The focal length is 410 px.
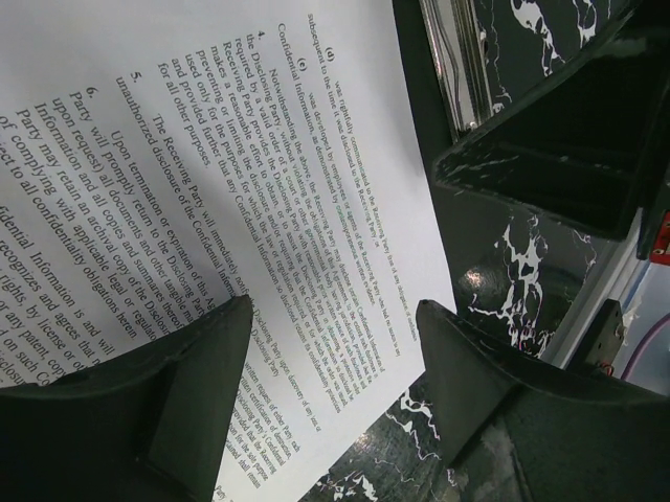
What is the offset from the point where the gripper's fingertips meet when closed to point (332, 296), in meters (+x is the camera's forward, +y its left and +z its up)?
(0.030, 0.000, 0.001)

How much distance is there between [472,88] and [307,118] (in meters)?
0.10

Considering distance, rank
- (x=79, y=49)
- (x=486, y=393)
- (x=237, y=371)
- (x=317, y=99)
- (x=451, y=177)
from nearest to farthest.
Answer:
(x=486, y=393)
(x=79, y=49)
(x=237, y=371)
(x=317, y=99)
(x=451, y=177)

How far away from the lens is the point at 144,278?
0.425 feet

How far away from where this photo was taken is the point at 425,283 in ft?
0.72

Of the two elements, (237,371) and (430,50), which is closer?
(237,371)

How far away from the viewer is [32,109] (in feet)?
0.34

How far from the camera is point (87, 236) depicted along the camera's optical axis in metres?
0.12

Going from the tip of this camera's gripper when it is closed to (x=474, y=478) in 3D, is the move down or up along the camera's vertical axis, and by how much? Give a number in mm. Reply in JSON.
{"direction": "down", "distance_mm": 29}

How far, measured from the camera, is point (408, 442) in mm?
239

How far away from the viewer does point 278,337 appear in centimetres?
16.6

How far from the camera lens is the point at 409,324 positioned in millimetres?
217

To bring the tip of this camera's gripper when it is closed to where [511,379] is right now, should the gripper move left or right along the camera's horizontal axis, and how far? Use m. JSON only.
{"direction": "right", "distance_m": 0.035}

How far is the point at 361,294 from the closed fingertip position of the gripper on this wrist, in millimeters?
43

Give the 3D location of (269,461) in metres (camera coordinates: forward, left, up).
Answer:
(0.176, 0.029, -0.090)

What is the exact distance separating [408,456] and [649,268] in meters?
0.39

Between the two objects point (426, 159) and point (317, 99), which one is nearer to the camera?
point (317, 99)

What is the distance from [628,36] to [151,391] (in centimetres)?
15.0

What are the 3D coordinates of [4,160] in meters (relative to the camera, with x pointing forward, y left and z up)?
(0.103, 0.085, 0.024)

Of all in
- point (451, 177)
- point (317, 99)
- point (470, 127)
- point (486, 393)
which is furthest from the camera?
point (470, 127)

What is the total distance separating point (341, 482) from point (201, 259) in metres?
0.14

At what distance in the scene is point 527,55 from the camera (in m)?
0.24

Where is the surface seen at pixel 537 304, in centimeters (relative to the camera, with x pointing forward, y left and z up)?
(30.8, -15.2, -3.8)

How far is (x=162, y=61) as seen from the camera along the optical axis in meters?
0.12

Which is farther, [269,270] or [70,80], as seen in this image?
[269,270]
